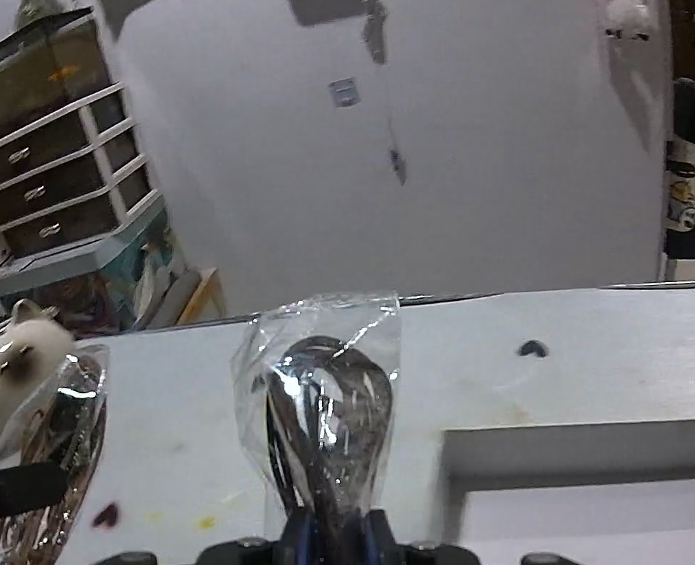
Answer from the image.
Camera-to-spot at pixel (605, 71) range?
Somewhere near 94.6cm.
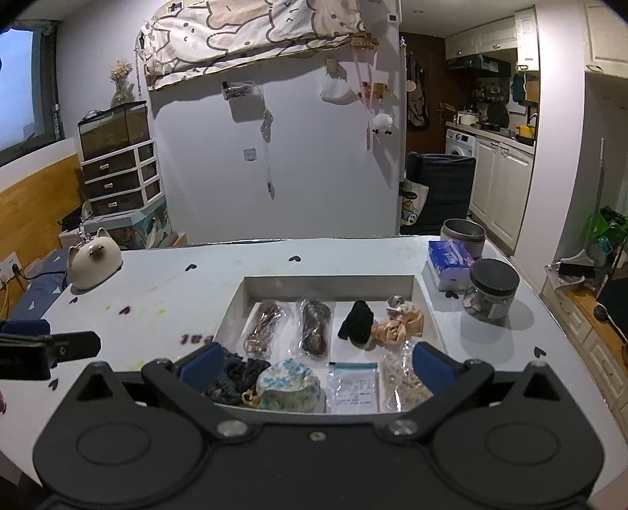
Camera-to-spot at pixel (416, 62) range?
Somewhere near 250.3cm.
